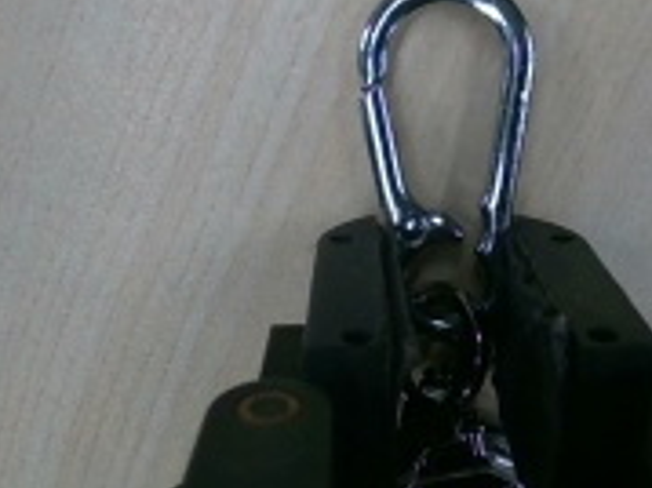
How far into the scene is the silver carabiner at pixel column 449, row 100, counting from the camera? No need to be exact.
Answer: 4 in
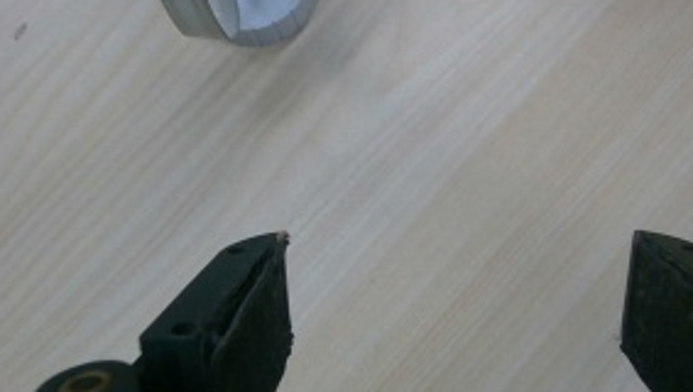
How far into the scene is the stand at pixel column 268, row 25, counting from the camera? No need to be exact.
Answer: 10 in
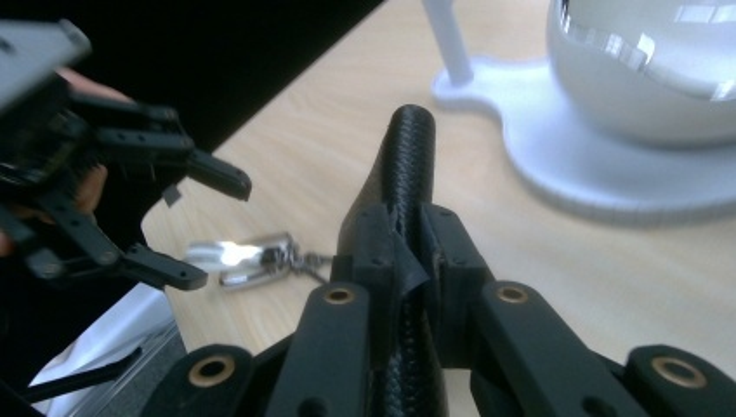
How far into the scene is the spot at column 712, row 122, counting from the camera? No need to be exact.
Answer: 7 in
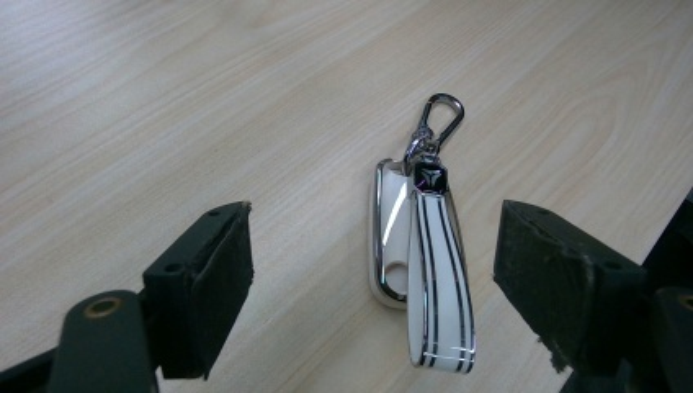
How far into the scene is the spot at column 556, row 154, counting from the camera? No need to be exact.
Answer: 8 in
